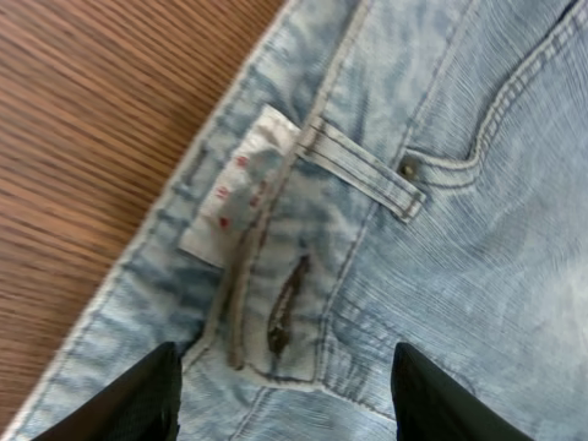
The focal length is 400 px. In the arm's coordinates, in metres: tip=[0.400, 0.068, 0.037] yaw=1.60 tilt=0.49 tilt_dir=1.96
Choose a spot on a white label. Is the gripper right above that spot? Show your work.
White label: at (222, 221)
Where the gripper would land: (225, 283)
Offset right in the image ~ 0.001 m
Offset up in the image ~ 0.023 m
Image right, in the arm's axes = (cos(yaw), sin(yaw)) = (cos(1.60), sin(1.60)) = (-0.029, 1.000)
Image up, in the arm's axes = (-sin(yaw), cos(yaw)) = (-1.000, -0.029)
Move = offset right * image right + offset up * image up = 0.001 * (-0.029, 1.000) + 0.023 * (-1.000, -0.029) = (-0.023, 0.000) m
New position = tip + move = (0.400, 0.068) + (-0.023, 0.000) = (0.377, 0.068) m
Distance to move = sqrt((-0.023)**2 + 0.000**2) = 0.023 m
Lined up (within 0.02 m)? 0.023 >= 0.02, so no
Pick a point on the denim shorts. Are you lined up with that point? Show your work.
Denim shorts: at (418, 197)
Where the gripper would land: (225, 283)
Offset right in the image ~ 0.080 m
Offset up in the image ~ 0.024 m
Image right, in the arm's axes = (cos(yaw), sin(yaw)) = (cos(1.60), sin(1.60)) = (-0.029, 1.000)
Image up, in the arm's axes = (-sin(yaw), cos(yaw)) = (-1.000, -0.029)
Move = offset right * image right + offset up * image up = 0.080 * (-0.029, 1.000) + 0.024 * (-1.000, -0.029) = (-0.026, 0.079) m
New position = tip + move = (0.400, 0.068) + (-0.026, 0.079) = (0.374, 0.147) m
Distance to move = sqrt((-0.026)**2 + 0.079**2) = 0.083 m
Lined up (within 0.02 m)? 0.083 >= 0.02, so no
